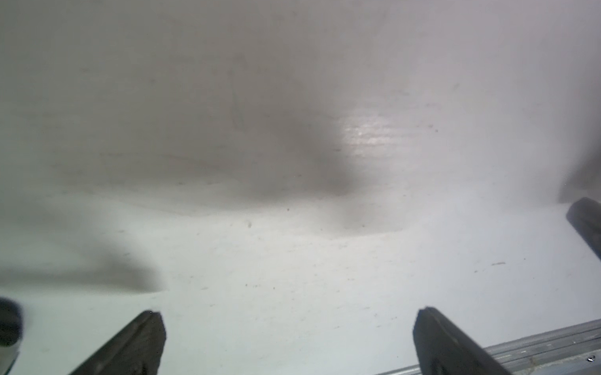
> Tell me the distance from the viewpoint to the point at x=435, y=350.
[1] 8.7 cm
[2] 4.2 cm
[1]
> I want to know how far the point at x=234, y=149 is from the camera.
[1] 7.7 cm
[2] 16.4 cm
[1]
> What's the camera depth reading for the point at x=458, y=104?
[1] 2.7 cm
[2] 14.9 cm
[3] 8.4 cm
[4] 4.8 cm
[3]
> Distance from the point at x=110, y=347 to the point at x=435, y=350?
[1] 15.8 cm
[2] 9.6 cm
[2]
